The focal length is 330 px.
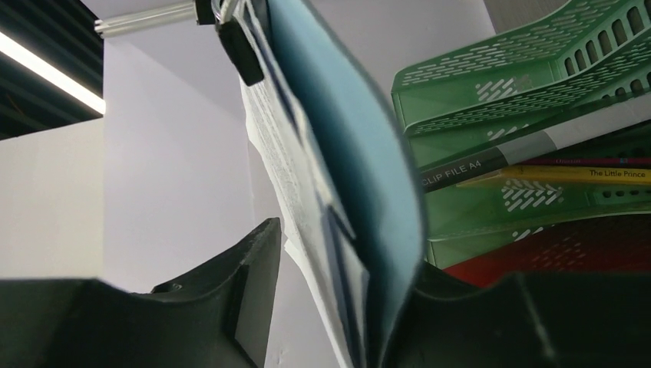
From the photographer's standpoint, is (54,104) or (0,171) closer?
(0,171)

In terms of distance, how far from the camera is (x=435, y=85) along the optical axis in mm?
530

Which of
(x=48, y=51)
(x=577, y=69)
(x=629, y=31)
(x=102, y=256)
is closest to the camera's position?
(x=629, y=31)

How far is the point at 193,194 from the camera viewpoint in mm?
743

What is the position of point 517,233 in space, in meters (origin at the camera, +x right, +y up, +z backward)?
(0.285, -0.073, -0.488)

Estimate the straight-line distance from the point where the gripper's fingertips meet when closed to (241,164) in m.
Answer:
0.627

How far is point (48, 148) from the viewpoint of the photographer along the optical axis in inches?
40.47

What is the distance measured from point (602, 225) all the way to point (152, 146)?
86.8 centimetres

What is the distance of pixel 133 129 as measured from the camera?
811 mm

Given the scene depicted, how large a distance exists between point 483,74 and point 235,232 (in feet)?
1.812

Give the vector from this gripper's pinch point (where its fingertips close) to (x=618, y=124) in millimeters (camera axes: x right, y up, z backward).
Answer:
(248, 69, -125)

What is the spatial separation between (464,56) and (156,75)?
0.741 meters

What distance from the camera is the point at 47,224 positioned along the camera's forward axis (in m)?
0.957

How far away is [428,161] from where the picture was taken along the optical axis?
528 millimetres

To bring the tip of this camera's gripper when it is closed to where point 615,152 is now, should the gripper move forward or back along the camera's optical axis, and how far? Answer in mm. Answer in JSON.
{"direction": "forward", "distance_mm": 194}

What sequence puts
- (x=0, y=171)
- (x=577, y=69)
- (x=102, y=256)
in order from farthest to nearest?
(x=0, y=171) → (x=102, y=256) → (x=577, y=69)

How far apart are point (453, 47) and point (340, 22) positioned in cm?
27.0

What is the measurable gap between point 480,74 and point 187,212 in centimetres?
63.5

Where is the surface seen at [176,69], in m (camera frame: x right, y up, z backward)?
(-0.378, 0.293, -0.838)

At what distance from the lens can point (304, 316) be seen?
2.102ft

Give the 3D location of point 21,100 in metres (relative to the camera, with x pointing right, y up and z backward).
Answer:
(-2.232, 0.622, -2.414)

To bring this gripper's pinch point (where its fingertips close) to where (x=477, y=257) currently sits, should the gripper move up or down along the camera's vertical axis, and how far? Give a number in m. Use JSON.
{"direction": "down", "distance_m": 0.091}

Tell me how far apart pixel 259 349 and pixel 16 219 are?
4.140 feet

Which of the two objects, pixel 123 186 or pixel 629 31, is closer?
pixel 629 31

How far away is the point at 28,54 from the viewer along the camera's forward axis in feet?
7.856

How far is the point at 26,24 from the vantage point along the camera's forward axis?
236.3cm
